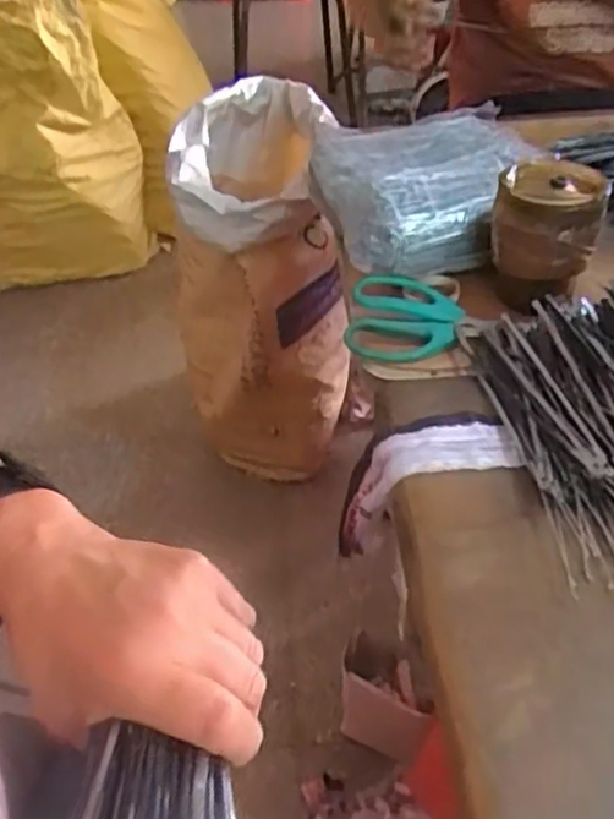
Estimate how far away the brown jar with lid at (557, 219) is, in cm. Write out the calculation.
Edge pixels: (550, 158), (550, 281)
Physical span ≈ 10.1 cm
Span in the image = 281 − 158 = 123 px
Focal length ≈ 810 px
Depth = focal length × physical span ÷ span in the image = 810 × 10.1 ÷ 123 = 66.5 cm
